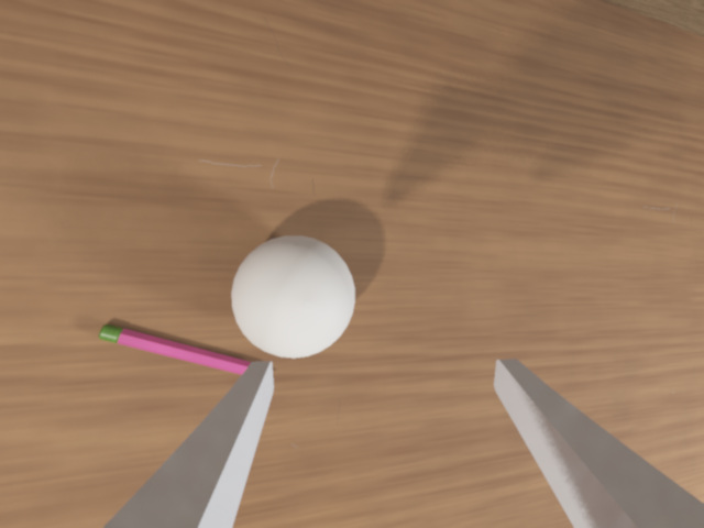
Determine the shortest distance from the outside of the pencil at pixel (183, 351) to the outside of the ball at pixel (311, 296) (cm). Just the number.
2.4
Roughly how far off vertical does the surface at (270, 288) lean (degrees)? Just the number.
54
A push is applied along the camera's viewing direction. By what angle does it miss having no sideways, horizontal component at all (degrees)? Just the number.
20
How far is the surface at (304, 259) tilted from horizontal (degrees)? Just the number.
40
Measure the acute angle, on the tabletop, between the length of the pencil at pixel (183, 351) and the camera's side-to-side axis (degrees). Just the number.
21
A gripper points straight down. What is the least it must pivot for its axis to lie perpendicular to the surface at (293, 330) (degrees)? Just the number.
24
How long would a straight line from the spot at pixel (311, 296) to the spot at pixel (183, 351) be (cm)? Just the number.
9.2
